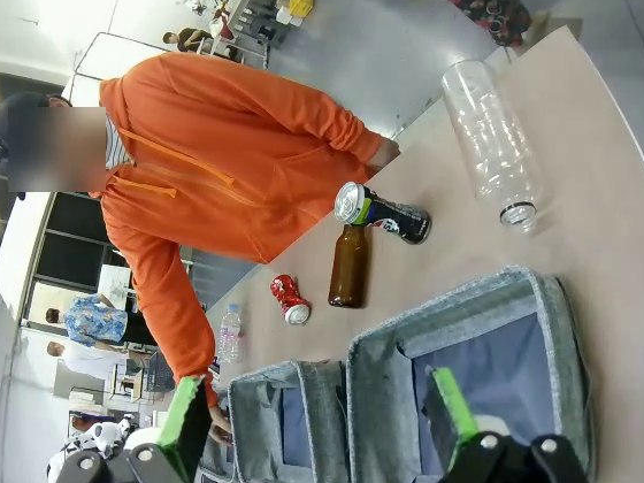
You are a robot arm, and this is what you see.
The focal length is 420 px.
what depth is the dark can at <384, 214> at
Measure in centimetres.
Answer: 54.6
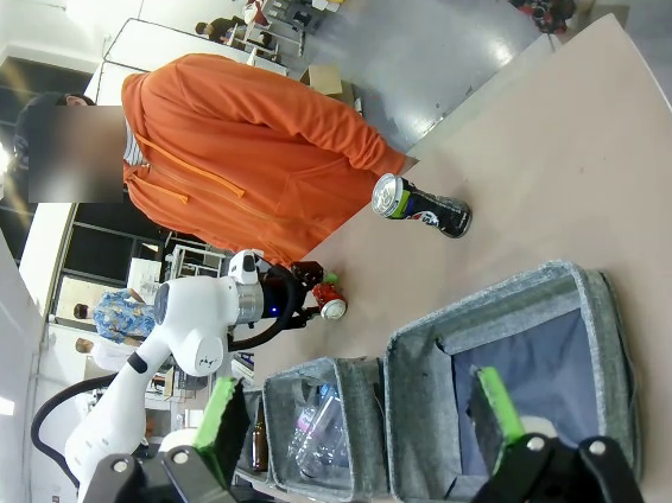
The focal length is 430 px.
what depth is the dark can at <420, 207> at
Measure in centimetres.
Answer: 53.7
